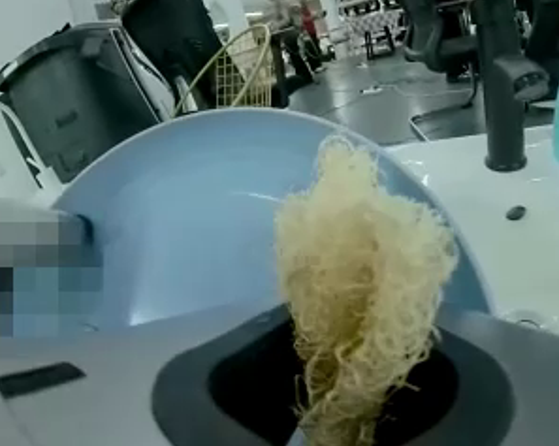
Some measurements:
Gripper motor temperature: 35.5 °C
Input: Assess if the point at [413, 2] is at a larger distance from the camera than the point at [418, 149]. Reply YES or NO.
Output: YES
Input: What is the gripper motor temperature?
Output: 35.5 °C
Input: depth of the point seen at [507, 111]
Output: The depth is 19.5cm.
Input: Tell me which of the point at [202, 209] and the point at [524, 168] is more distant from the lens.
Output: Probably the point at [524, 168].
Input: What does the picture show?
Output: A wrist or gripper camera view shows a pale, stringy scrubber in front of a light blue, rounded dish, with a cluttered room behind.
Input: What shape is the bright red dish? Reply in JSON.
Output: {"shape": "round", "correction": "the dish is light blue, not bright red"}
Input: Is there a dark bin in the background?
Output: Yes, there is a dark bin at the upper left.
